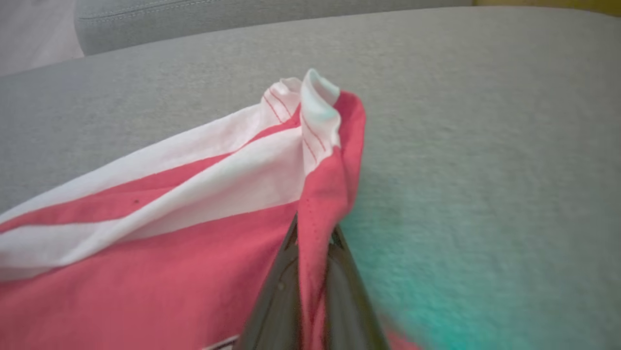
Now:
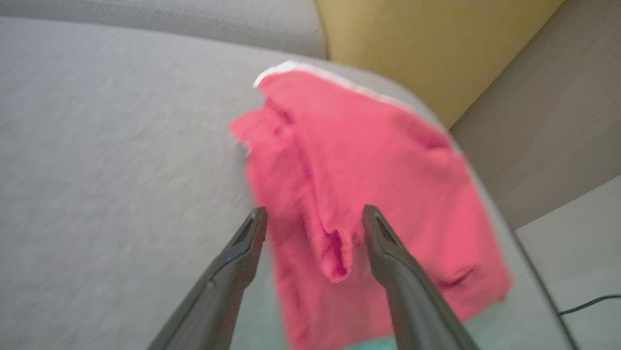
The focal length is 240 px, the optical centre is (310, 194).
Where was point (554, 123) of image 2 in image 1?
out of view
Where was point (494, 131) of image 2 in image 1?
out of view
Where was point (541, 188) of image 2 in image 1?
out of view
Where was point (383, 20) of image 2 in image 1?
out of view
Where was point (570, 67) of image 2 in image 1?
out of view
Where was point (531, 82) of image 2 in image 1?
out of view
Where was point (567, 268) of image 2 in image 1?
out of view
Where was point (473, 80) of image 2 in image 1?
out of view
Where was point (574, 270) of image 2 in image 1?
out of view
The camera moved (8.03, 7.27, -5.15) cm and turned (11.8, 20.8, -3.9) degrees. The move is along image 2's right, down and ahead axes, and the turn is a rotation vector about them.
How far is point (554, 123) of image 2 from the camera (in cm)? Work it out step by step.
In image 1: out of view, so can't triangulate
Depth ≈ 38.8 cm
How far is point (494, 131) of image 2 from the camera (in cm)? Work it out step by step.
In image 1: out of view, so can't triangulate
Depth ≈ 48.7 cm
